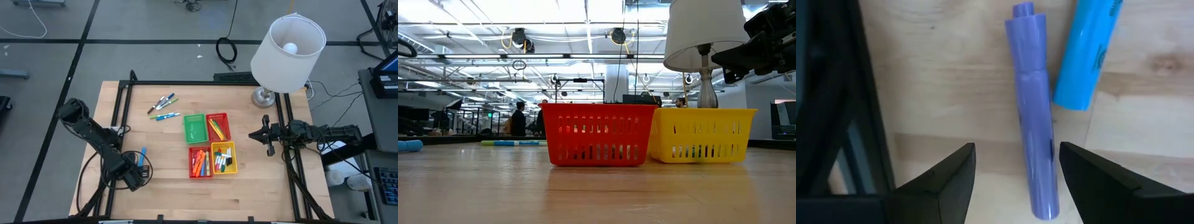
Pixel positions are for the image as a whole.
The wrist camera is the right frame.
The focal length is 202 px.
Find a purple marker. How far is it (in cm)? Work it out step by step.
Position in the image: (1033, 137)
Edge pixels: (1019, 112), (1050, 110)
Apparent size = √((1050 - 1019)² + (112 - 110)²) = 31 px
Actual size ≈ 1.5 cm
Distance from the camera = focal length · actual size / apparent size = 202 · 1.5 / 31 = 9.8 cm
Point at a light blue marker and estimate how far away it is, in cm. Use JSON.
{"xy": [1087, 56], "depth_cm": 8.9}
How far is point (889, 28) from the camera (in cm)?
10.1
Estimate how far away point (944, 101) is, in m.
0.113
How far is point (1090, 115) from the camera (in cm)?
11.4
